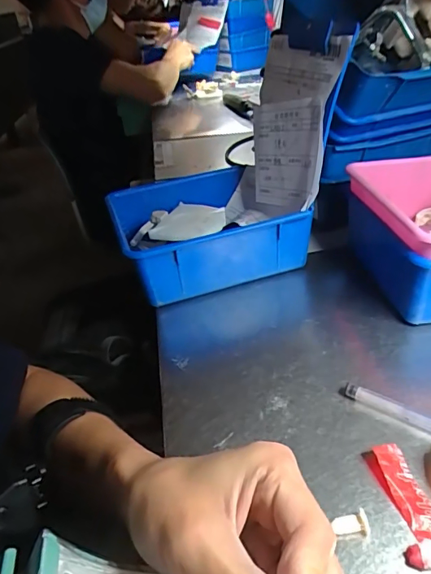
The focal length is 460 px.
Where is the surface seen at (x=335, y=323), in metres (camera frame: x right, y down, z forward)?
(0.098, 0.030, 0.377)

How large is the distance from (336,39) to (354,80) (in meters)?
0.043

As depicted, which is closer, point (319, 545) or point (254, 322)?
point (319, 545)

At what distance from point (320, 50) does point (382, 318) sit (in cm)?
24.3

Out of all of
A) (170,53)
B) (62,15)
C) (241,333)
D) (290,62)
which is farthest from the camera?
(170,53)

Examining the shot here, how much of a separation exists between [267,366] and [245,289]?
4.16 inches

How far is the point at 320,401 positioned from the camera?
31.3cm

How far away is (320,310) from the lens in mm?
395

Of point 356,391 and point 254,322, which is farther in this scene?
point 254,322

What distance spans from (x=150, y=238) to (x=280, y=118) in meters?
0.166

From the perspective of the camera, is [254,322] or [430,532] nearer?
[430,532]

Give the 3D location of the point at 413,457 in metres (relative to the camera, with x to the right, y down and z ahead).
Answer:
(0.118, 0.101, 0.273)

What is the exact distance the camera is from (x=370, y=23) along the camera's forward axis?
0.435 metres

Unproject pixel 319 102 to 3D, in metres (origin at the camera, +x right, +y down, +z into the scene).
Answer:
(0.085, -0.151, 0.382)

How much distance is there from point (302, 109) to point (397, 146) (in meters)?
0.152

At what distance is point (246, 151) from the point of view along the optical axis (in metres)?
0.754

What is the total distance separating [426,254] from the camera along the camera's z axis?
32.6 centimetres

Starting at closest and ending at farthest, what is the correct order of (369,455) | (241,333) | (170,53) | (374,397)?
1. (369,455)
2. (374,397)
3. (241,333)
4. (170,53)

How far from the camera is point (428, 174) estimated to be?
44.1 centimetres

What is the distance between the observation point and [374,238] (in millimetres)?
428

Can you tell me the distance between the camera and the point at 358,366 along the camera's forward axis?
33.4cm

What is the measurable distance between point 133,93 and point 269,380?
2.957 feet

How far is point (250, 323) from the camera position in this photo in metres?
0.392
